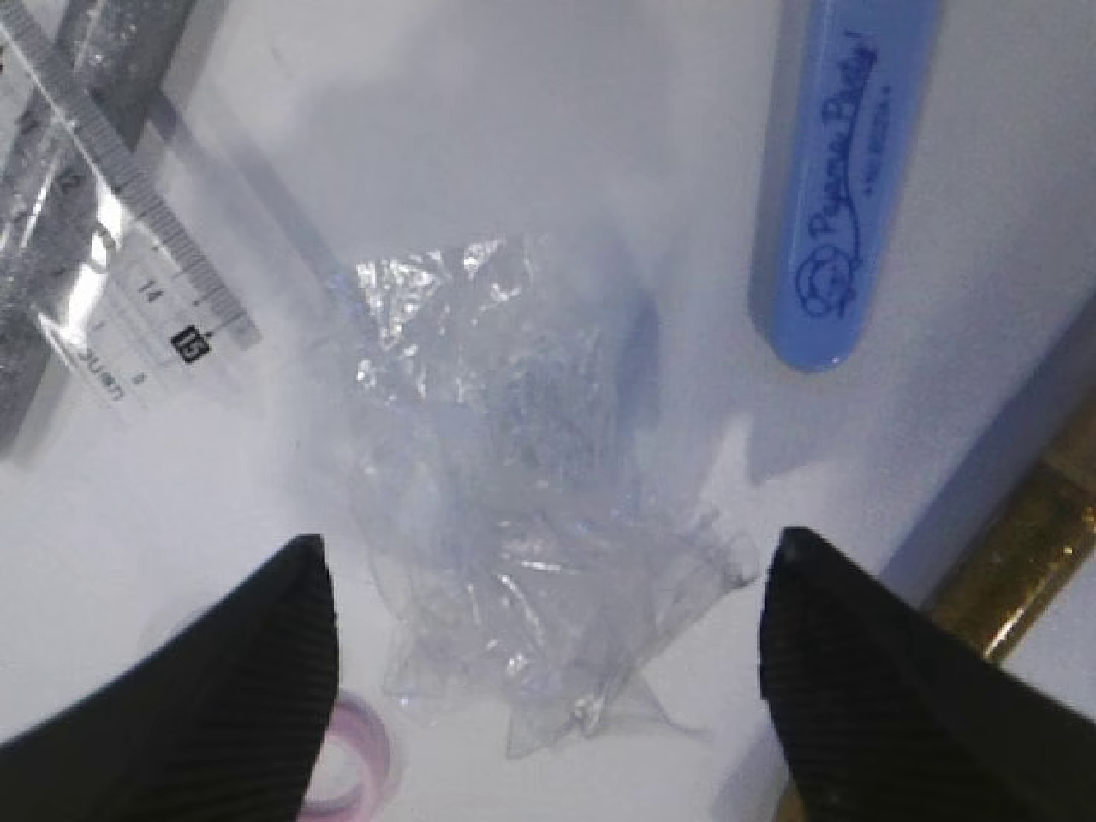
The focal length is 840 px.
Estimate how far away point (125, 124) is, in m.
0.13
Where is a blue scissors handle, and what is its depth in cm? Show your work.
Location: (839, 172)
Edge pixels: (790, 174), (900, 189)
Apparent span = sqrt((900 - 790)**2 + (189 - 174)**2) = 111 px
Actual span ~ 1.7 cm
Distance from the camera = focal length * actual span / apparent span = 840 * 1.7 / 111 = 12.9 cm
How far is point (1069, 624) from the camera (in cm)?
15.6
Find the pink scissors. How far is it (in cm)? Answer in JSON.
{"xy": [351, 773], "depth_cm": 17.5}
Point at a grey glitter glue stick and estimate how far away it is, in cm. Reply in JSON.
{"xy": [131, 72], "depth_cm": 13.1}
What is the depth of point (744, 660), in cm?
16.2
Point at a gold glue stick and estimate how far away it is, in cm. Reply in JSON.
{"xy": [1011, 548], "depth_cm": 14.3}
